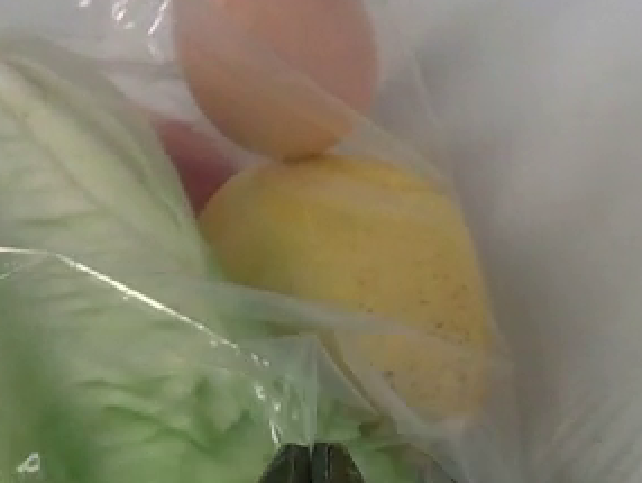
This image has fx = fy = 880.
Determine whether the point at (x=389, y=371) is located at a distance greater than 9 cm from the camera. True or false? True
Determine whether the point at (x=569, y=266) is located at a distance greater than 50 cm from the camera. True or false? False
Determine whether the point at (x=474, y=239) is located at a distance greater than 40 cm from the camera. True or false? False
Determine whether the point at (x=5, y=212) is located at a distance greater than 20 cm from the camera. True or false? False
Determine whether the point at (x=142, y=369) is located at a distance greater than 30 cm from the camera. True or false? False
